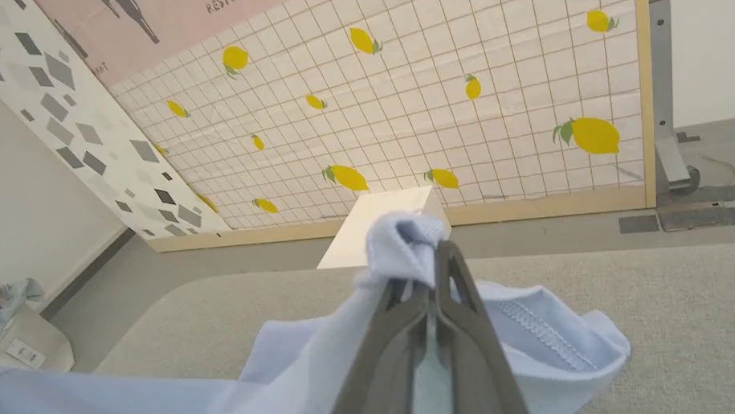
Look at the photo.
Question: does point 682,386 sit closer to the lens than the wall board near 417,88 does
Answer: Yes.

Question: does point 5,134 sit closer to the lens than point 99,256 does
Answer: Yes.

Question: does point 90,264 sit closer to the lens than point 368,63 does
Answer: No.

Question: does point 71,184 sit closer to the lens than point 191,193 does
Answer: No.

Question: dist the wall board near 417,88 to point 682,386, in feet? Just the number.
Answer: 2.2

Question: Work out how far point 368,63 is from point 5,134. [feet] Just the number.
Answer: 5.5

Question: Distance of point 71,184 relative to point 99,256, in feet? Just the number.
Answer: 1.1

